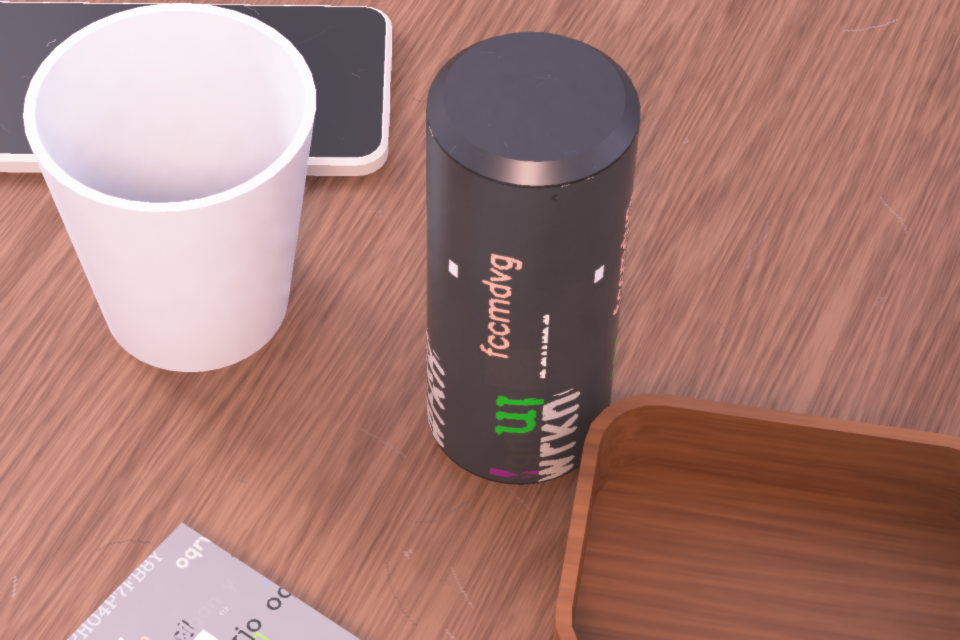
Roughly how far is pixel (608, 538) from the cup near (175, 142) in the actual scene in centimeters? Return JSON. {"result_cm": 17.7}
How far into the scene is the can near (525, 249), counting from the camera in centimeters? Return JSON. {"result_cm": 54.0}
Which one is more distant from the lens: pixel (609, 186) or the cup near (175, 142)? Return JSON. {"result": "cup near (175, 142)"}
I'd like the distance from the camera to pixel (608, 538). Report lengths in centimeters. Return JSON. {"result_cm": 61.0}
